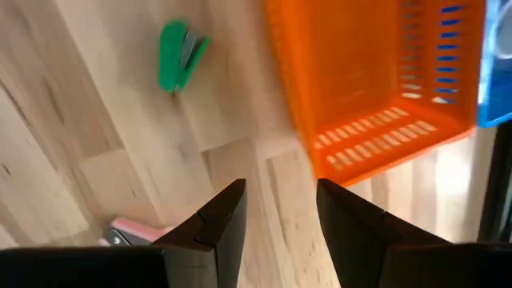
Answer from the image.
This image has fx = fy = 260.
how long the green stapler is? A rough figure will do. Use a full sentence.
Measured end to end, the green stapler is approximately 4 cm.

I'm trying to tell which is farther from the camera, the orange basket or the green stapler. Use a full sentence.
Given the orange basket and the green stapler, the farther one from the lens is the orange basket.

